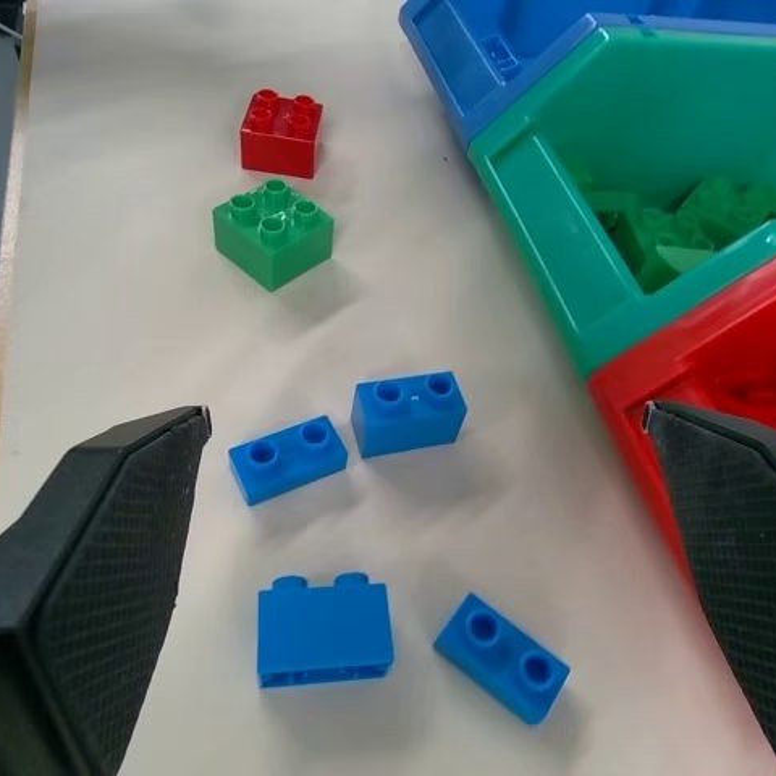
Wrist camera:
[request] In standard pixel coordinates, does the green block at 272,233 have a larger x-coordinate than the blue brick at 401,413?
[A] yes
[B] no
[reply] [B] no
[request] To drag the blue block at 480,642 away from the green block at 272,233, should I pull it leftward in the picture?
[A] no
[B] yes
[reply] [A] no
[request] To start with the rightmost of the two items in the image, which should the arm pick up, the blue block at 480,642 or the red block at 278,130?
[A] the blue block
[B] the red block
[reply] [A] the blue block
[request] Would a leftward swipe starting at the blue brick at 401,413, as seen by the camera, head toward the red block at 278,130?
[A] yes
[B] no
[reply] [A] yes
